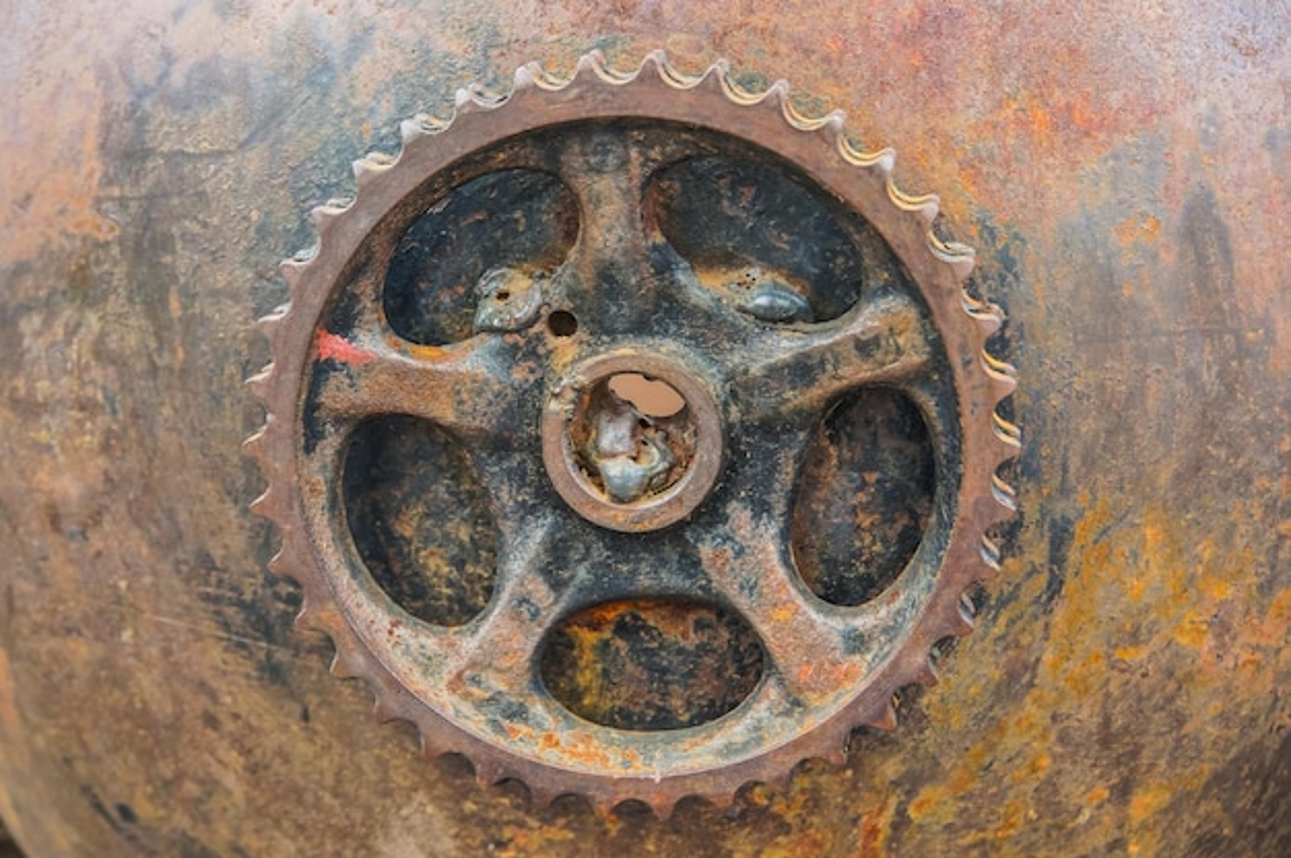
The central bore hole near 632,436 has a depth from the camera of 845mm.
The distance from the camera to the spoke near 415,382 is 844mm.
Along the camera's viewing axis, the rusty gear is 840mm out.
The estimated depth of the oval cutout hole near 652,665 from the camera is 889mm.
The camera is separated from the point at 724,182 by 842mm.
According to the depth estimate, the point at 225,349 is 877mm from the camera.
